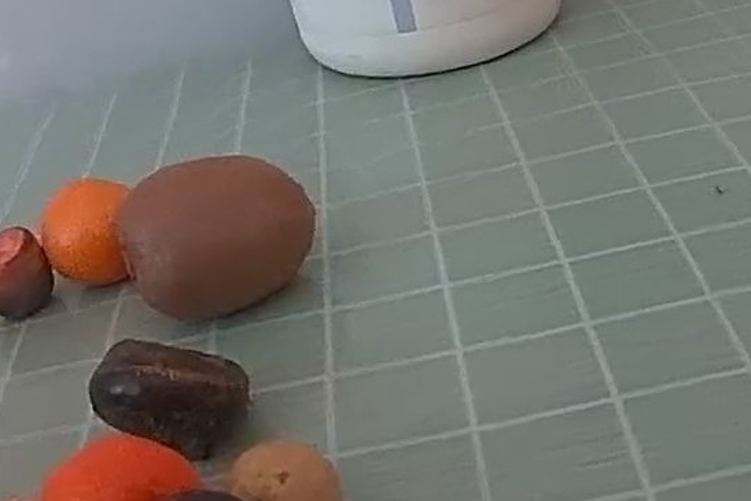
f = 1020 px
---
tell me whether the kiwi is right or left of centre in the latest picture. left
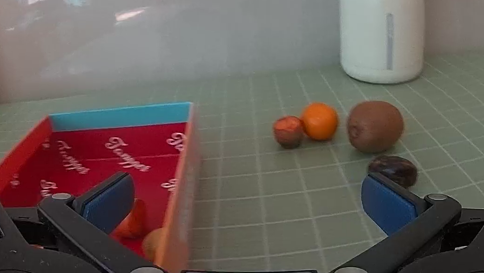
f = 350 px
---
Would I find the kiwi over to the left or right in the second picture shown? right
